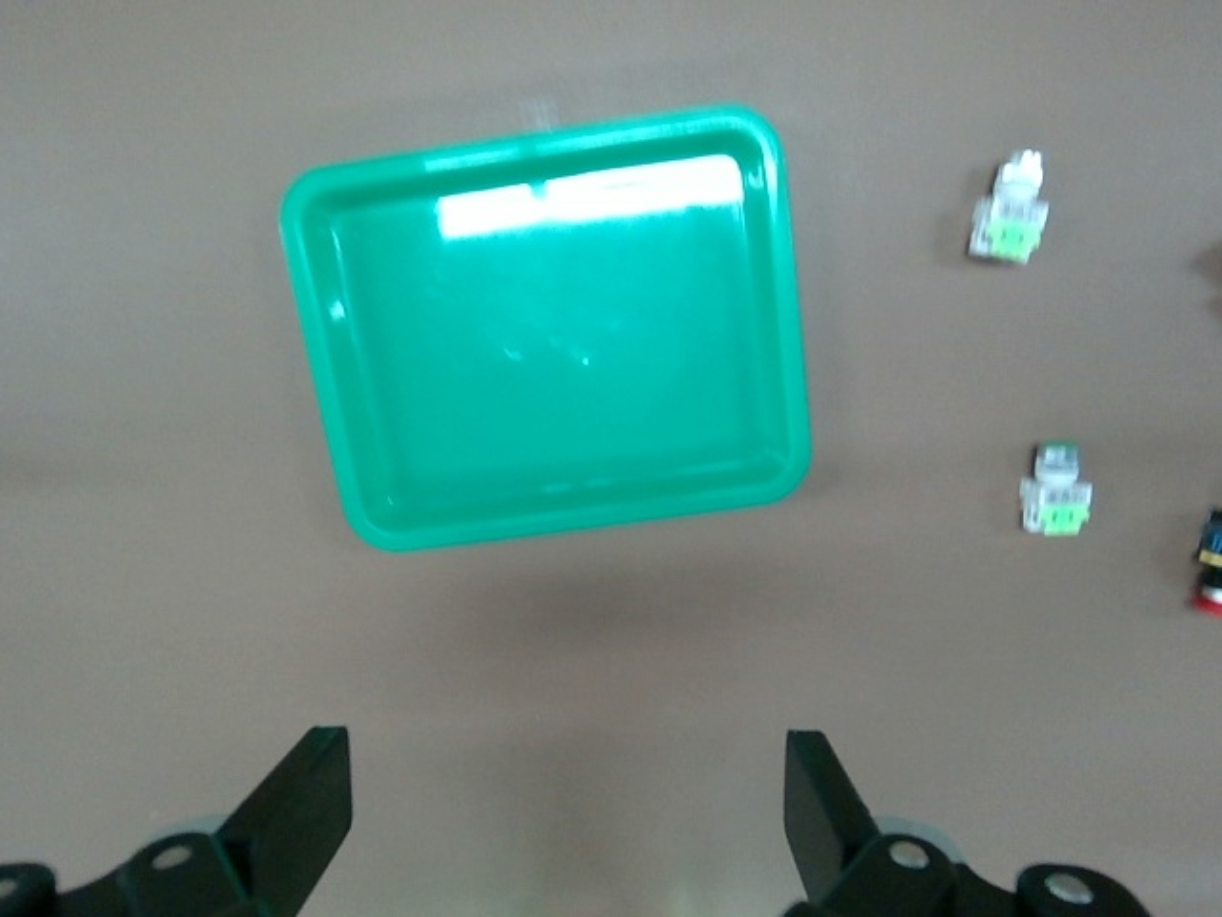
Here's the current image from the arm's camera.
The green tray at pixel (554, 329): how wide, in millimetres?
It measures about 329 millimetres.
